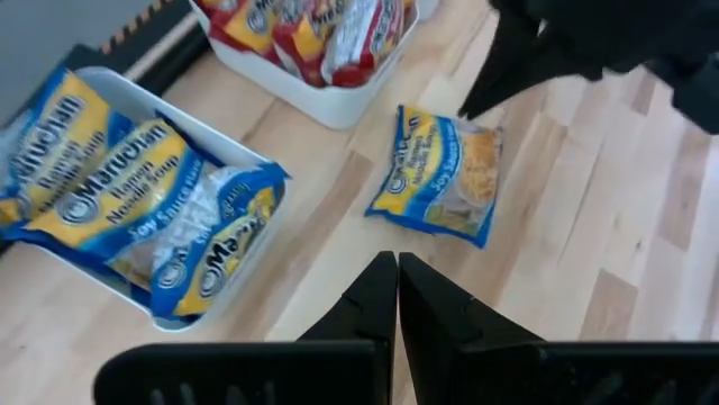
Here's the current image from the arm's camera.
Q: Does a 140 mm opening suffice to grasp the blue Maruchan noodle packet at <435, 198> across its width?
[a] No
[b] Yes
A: [b]
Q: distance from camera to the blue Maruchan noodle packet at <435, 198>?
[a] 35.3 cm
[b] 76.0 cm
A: [a]
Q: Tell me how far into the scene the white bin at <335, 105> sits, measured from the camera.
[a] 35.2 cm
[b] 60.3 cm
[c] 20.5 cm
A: [a]
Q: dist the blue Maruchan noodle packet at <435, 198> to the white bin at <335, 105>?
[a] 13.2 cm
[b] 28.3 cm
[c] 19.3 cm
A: [a]
